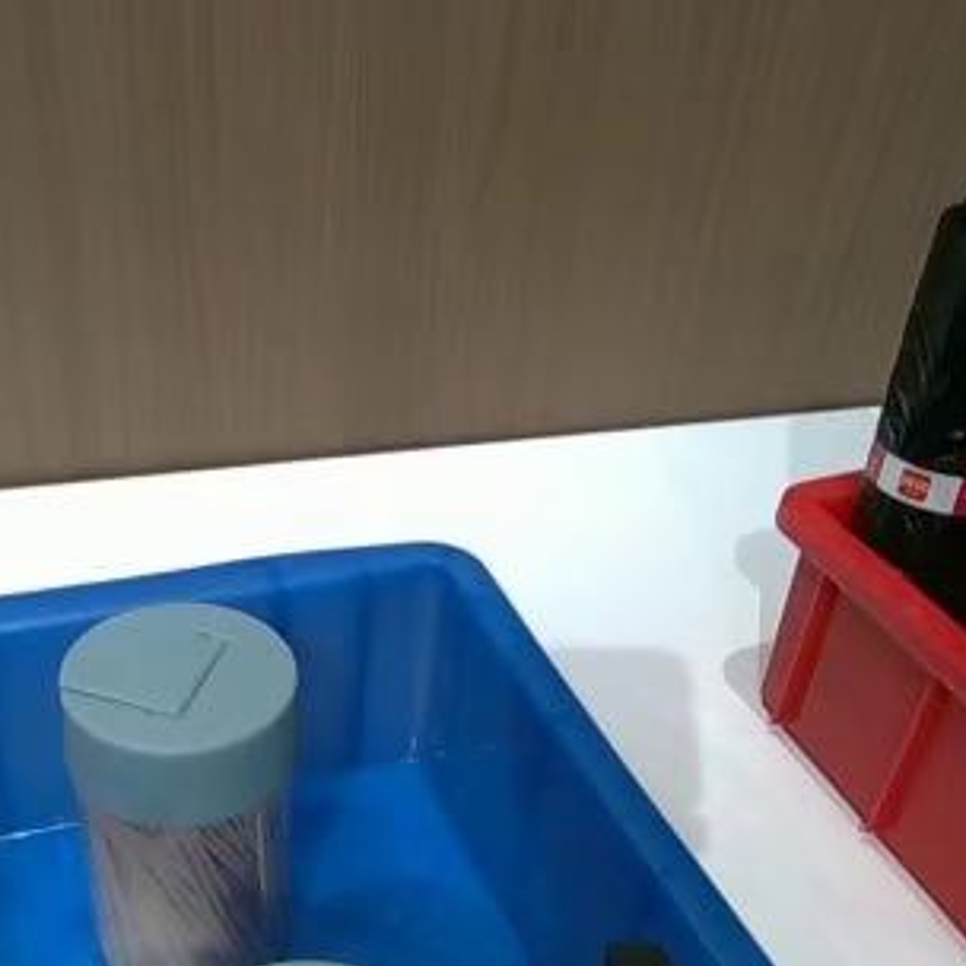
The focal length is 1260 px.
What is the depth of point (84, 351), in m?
0.455
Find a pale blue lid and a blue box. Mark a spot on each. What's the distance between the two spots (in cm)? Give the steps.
Pale blue lid: at (176, 691), depth ≈ 24.7 cm
Blue box: at (478, 846), depth ≈ 31.8 cm
Offset across the image ≈ 8.3 cm
Depth offset = 31.8 − 24.7 = 7.1 cm
Distance = √(offset across the image² + depth offset²) = √(8.3² + 7.1²) = 10.9 cm
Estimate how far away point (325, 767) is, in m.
0.345
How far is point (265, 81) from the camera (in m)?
0.417
